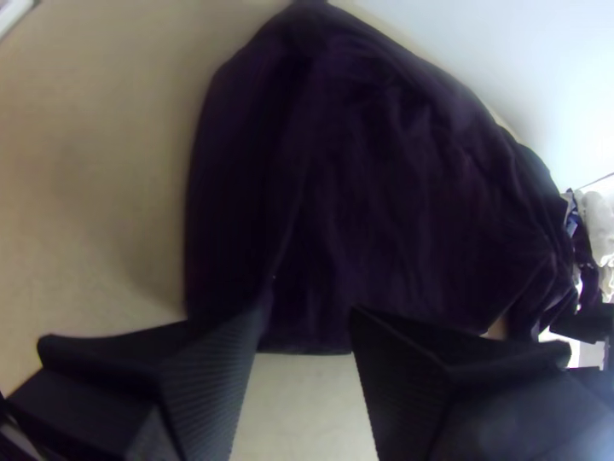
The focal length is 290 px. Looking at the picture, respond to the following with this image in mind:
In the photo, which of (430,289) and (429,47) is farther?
(429,47)

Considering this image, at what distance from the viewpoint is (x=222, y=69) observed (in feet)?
0.61

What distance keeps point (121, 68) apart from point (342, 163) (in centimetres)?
17.7

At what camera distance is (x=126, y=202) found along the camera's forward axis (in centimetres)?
13.7

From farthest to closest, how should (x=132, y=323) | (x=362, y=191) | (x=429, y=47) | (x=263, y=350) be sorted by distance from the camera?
(x=429, y=47) > (x=362, y=191) > (x=263, y=350) > (x=132, y=323)

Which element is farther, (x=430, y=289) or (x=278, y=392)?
(x=430, y=289)

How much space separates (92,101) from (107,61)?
0.128 feet

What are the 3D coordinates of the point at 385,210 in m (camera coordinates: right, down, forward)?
(0.060, -0.015, 0.217)

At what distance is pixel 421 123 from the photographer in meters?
0.28

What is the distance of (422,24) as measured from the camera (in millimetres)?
437

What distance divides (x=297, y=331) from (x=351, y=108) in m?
0.18

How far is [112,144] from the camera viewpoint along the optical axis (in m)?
0.14

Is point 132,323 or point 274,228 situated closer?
point 132,323

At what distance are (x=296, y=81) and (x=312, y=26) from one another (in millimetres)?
52

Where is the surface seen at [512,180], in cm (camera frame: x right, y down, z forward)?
(26.8, -6.6, 31.4)

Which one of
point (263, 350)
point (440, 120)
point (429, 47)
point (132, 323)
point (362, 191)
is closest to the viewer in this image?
point (132, 323)

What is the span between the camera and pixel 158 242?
0.14 meters

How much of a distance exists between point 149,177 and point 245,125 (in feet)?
0.22

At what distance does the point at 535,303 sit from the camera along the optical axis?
0.26 metres

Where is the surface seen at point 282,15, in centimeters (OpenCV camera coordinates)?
(-2.1, -19.4, 21.4)

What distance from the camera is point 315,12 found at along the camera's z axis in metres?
0.20

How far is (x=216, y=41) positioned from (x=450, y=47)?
0.52m

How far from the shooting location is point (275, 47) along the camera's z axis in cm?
19.5
